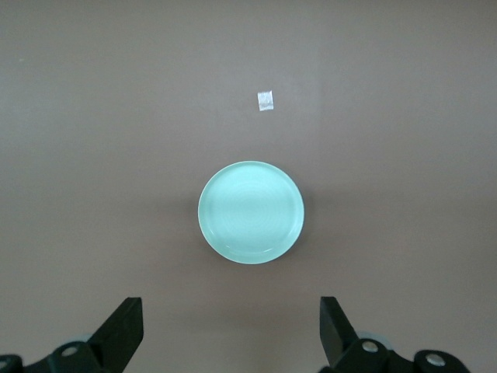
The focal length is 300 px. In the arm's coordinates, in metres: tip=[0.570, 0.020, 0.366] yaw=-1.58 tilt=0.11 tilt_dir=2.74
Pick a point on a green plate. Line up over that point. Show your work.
Green plate: at (251, 205)
Going straight down, the gripper lands at: (254, 185)
Offset right in the image ≈ -0.006 m
Offset up in the image ≈ -0.037 m
Image right, in the arm's axes = (cos(yaw), sin(yaw)) = (cos(-1.58), sin(-1.58)) = (-0.009, -1.000)
Image up, in the arm's axes = (-sin(yaw), cos(yaw)) = (1.000, -0.009)
Move = offset right · image right + offset up · image up = -0.006 · (-0.009, -1.000) + (-0.037) · (1.000, -0.009) = (-0.037, 0.006) m
Goal = tip + move = (0.570, 0.020) + (-0.037, 0.006) = (0.533, 0.026) m
Length of the move = √((-0.037)² + 0.006²) = 0.037 m
Lined up before moving (within 0.02 m)? 0.037 ≥ 0.02, so no
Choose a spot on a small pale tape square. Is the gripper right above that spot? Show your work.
Small pale tape square: at (265, 97)
Going straight down, the gripper lands at: (254, 185)
Offset right in the image ≈ 0.022 m
Offset up in the image ≈ 0.148 m
Image right, in the arm's axes = (cos(yaw), sin(yaw)) = (cos(-1.58), sin(-1.58)) = (-0.009, -1.000)
Image up, in the arm's axes = (-sin(yaw), cos(yaw)) = (1.000, -0.009)
Move = offset right · image right + offset up · image up = 0.022 · (-0.009, -1.000) + 0.148 · (1.000, -0.009) = (0.148, -0.023) m
Goal = tip + move = (0.570, 0.020) + (0.148, -0.023) = (0.718, -0.003) m
Length of the move = √(0.148² + (-0.023)²) = 0.150 m
Lined up (within 0.02 m)? 0.150 ≥ 0.02, so no
